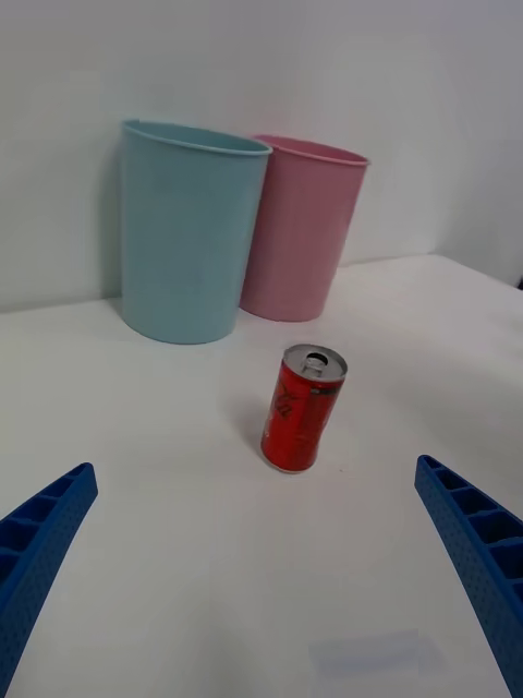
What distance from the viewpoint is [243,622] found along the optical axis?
10.06 inches

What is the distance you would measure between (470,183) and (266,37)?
64.5cm

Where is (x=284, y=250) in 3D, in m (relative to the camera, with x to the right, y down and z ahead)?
(0.033, -0.133, 0.565)

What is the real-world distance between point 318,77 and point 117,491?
0.595 meters

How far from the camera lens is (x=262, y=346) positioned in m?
0.552

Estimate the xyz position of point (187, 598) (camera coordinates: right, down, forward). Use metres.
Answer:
(-0.045, 0.153, 0.264)

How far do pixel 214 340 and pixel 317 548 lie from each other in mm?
298

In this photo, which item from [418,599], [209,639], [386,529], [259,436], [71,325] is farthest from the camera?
[71,325]

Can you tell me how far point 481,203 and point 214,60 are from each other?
2.641ft

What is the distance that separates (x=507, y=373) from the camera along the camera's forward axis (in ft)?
1.967

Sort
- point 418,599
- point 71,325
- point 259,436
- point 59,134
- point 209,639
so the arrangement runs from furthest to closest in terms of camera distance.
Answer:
point 71,325
point 59,134
point 259,436
point 418,599
point 209,639

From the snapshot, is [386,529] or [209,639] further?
[386,529]

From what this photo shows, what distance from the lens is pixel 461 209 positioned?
1.008m

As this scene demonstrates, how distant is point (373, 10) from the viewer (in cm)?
59.4

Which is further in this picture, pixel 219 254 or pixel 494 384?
pixel 494 384

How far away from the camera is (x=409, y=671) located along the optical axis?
24.3cm

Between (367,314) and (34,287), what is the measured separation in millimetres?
481

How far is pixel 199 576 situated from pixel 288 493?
0.100m

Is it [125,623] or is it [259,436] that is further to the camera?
[259,436]

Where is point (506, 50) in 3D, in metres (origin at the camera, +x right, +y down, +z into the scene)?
(0.463, -0.566, 0.800)

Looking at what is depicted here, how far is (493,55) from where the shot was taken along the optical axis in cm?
78.5

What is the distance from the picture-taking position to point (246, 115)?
566 millimetres

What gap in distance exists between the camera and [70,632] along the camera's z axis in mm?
238
